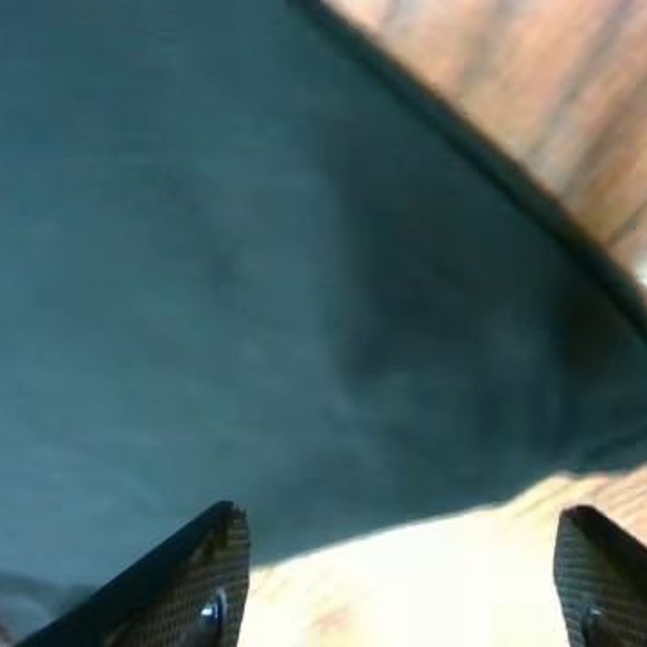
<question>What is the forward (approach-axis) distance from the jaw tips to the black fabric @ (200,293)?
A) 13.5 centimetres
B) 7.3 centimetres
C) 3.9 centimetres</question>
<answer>C</answer>
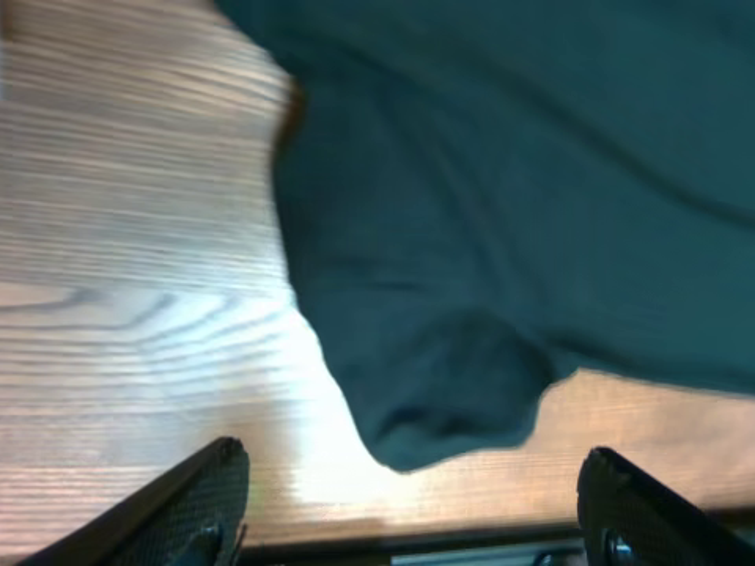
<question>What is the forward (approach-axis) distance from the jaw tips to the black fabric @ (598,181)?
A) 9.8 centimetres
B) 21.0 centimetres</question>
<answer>B</answer>
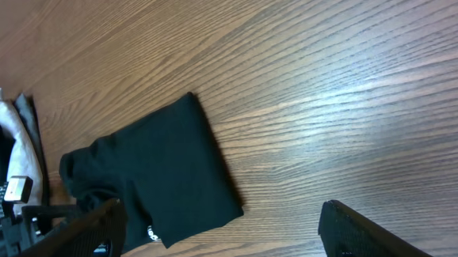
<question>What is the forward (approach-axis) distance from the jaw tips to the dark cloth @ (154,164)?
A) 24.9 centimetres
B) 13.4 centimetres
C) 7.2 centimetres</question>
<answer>A</answer>
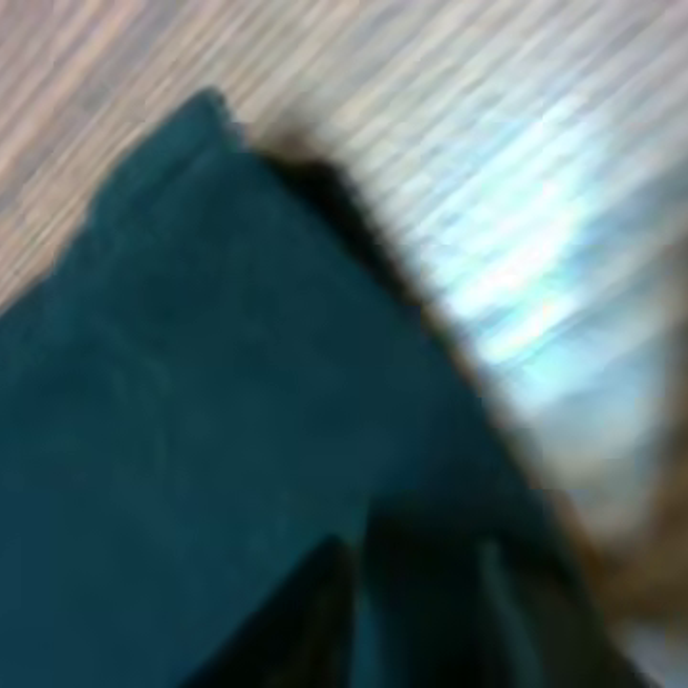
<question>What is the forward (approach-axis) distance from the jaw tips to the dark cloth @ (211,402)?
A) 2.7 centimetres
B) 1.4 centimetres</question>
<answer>A</answer>
